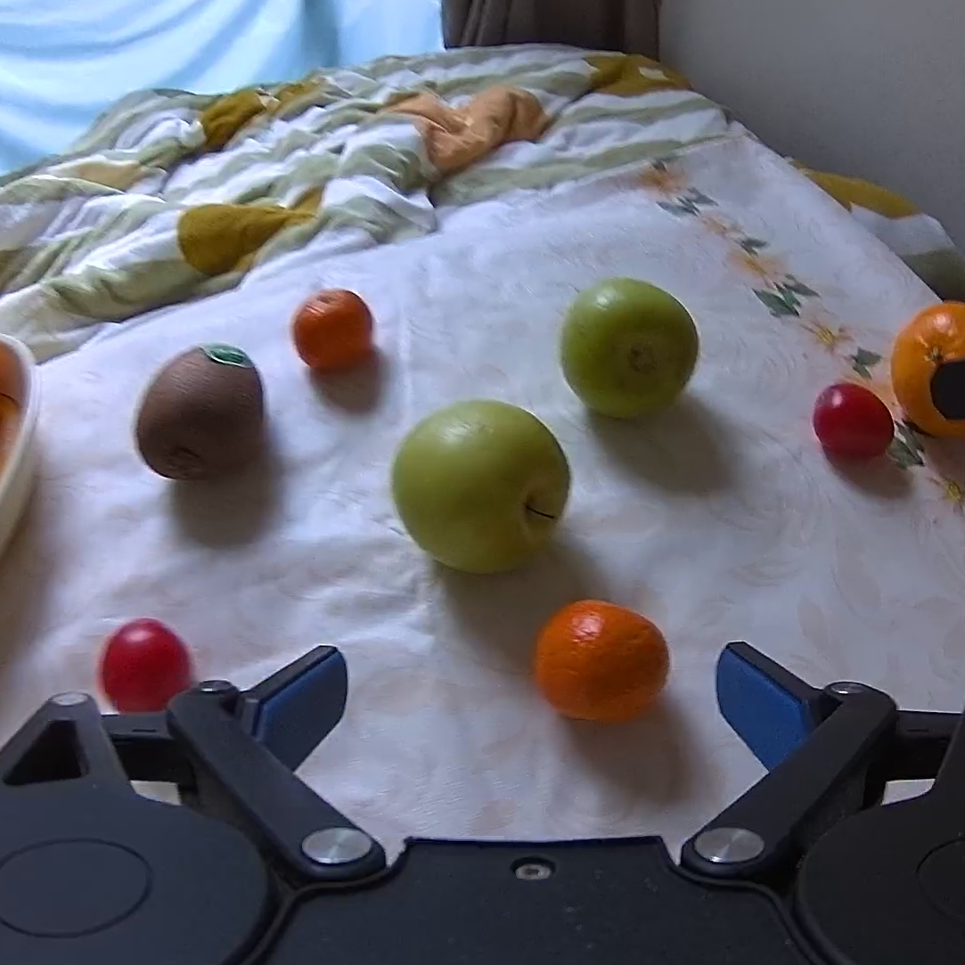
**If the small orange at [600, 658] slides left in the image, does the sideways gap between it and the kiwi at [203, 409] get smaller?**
yes

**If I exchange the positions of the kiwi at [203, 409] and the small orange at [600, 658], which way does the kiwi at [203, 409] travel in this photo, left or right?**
right

